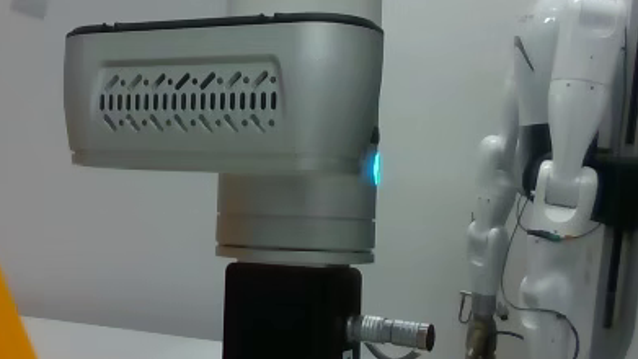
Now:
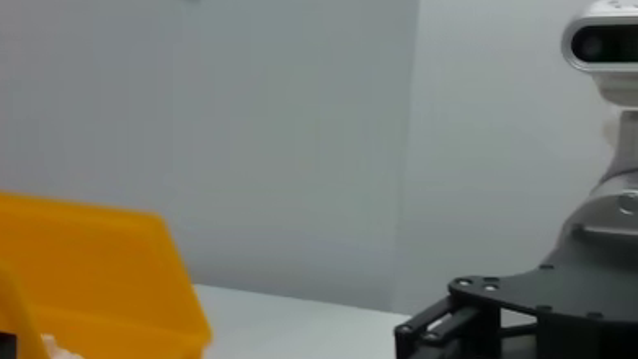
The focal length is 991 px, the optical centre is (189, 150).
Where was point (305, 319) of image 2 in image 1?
[153, 354]
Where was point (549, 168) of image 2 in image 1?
[393, 188]
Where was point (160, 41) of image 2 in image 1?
[3, 62]
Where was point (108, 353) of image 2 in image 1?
out of view
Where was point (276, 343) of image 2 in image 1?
out of view
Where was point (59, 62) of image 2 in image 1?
out of view
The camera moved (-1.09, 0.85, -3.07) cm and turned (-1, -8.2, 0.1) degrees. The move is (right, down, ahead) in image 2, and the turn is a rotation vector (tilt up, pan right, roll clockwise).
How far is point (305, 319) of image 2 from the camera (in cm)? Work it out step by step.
In image 1: (153, 354)
Lens distortion: small
Corrected for the turn = (153, 354) rotated by (1, 8.2, -0.1) degrees = (295, 337)
Shift in y = 337 - 319 = 18 px
Pixels from centre = 337 - 150 = 187 px
Depth = (focal length * move down - pixels from centre * move ahead) / shift = (991 * 0.85 - 187 * (-3.07)) / 18 = (842.35 - (-574.09)) / 18 = 1416.44 / 18 = 78.7 cm
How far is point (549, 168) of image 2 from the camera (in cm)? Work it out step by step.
In image 1: (393, 188)
Lens distortion: small
Corrected for the turn = (393, 188) rotated by (1, 8.2, -0.1) degrees = (546, 171)
Shift in x = 546 - 549 = -3 px, too small to triangulate
Depth by eye: about 248.9 cm
